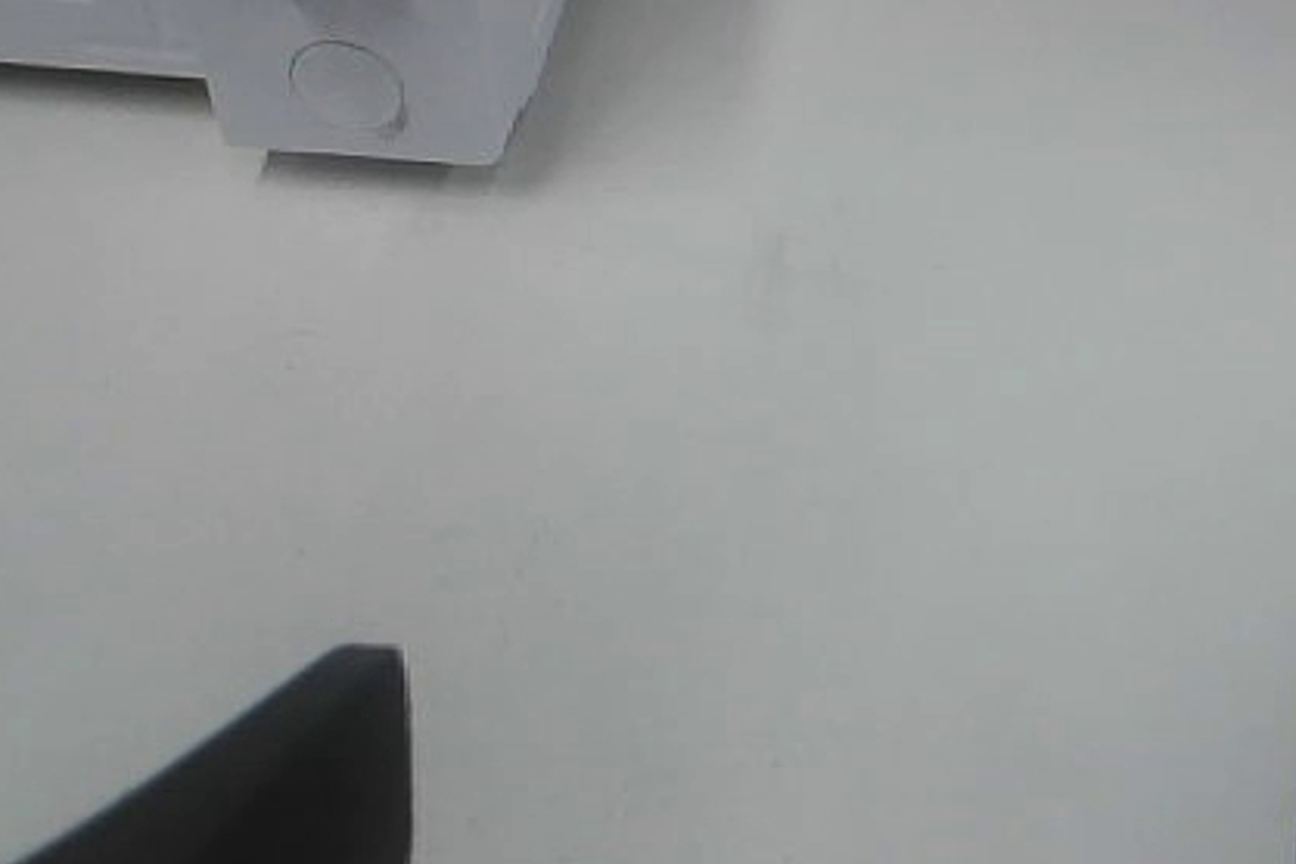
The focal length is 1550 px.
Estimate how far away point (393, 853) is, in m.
0.113
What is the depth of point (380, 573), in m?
0.429
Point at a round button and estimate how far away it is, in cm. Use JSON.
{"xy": [349, 85], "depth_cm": 49.2}
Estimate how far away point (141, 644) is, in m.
0.410
